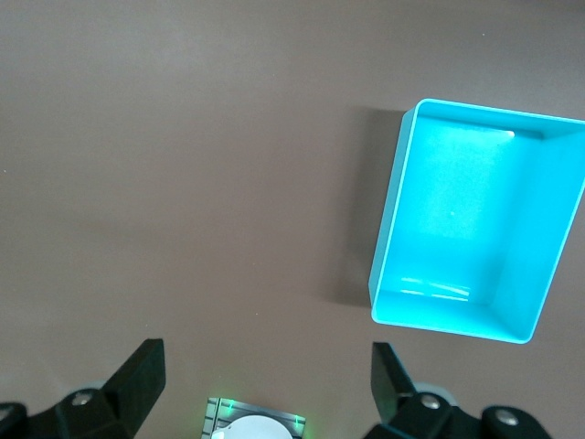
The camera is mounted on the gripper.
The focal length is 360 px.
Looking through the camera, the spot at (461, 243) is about 58 cm away.
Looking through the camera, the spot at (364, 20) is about 51 cm away.
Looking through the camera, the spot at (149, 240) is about 61 cm away.
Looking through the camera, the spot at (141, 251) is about 62 cm away.
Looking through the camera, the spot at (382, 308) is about 55 cm away.
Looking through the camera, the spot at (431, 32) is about 51 cm away.
